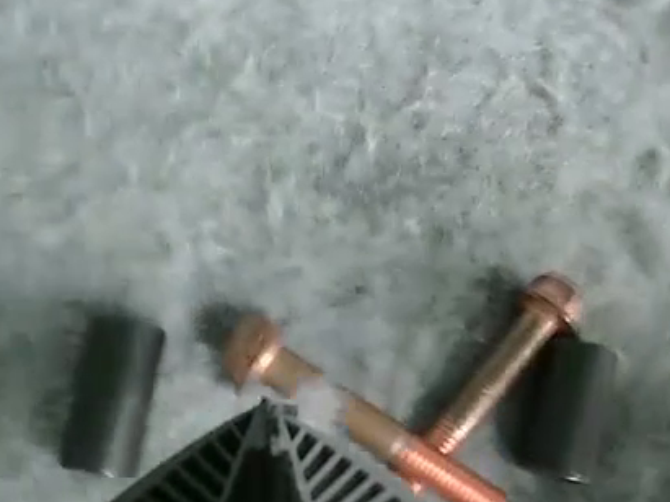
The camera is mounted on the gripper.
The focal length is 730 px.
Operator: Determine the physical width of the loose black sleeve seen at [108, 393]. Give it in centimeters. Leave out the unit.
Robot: 1.7
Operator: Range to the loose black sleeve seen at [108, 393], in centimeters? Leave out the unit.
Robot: 15.6
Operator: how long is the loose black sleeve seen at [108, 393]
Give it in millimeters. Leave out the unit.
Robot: 35
